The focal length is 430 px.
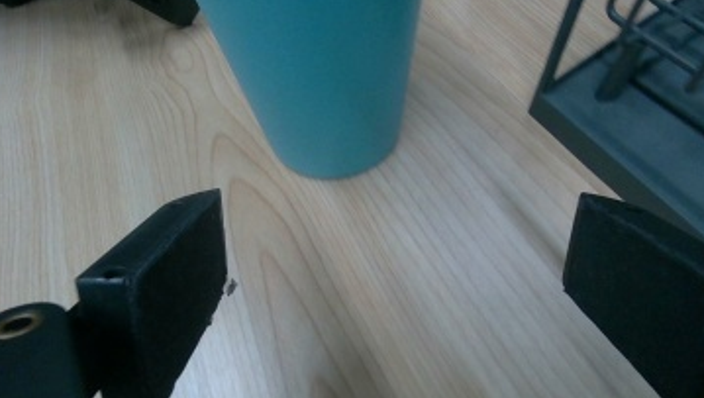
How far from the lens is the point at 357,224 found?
6.57 inches

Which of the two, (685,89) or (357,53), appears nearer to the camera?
(357,53)

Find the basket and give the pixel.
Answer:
[661,85]

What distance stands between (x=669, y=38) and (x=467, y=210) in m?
0.107

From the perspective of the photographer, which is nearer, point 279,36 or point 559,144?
point 279,36

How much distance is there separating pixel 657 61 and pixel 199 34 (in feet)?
0.745

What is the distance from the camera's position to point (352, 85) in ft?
0.440

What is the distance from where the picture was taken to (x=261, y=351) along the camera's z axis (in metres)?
0.143

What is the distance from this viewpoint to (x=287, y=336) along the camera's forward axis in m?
0.145

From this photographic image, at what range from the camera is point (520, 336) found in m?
0.139

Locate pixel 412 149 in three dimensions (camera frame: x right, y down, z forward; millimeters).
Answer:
(26, -21, 185)

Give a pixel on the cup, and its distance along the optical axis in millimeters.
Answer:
(316, 55), 121 millimeters

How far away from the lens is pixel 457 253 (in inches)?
6.17

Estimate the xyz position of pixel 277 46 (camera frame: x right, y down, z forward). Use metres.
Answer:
(-0.021, -0.042, 0.117)

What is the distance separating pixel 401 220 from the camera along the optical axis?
0.546ft

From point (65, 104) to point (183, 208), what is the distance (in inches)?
7.46

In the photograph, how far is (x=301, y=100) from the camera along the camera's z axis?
13.7 cm

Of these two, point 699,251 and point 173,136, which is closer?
point 699,251
